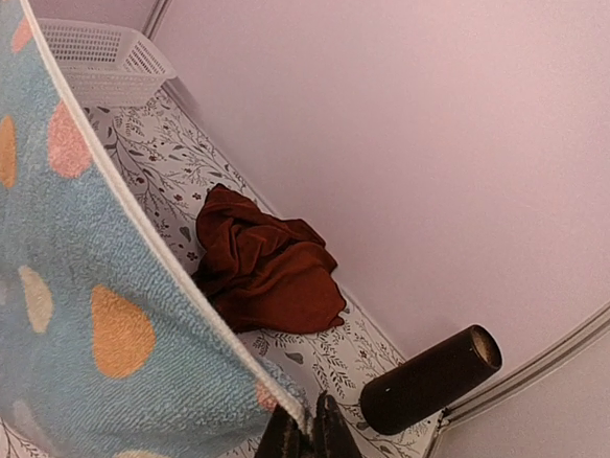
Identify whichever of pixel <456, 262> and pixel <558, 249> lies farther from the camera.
pixel <456, 262>
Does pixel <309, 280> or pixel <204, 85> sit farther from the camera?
pixel <204, 85>
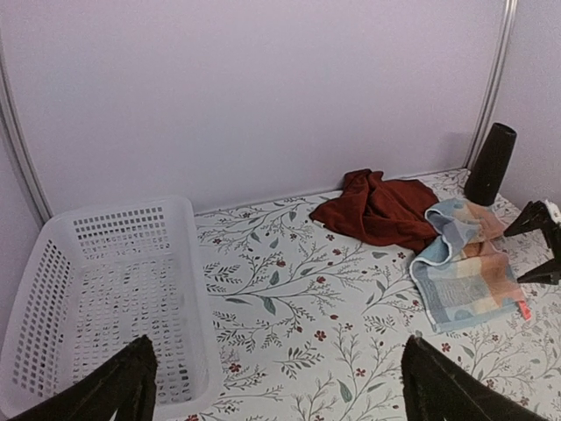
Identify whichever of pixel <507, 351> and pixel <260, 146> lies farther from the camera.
pixel <260, 146>
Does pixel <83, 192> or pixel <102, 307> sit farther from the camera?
pixel <83, 192>
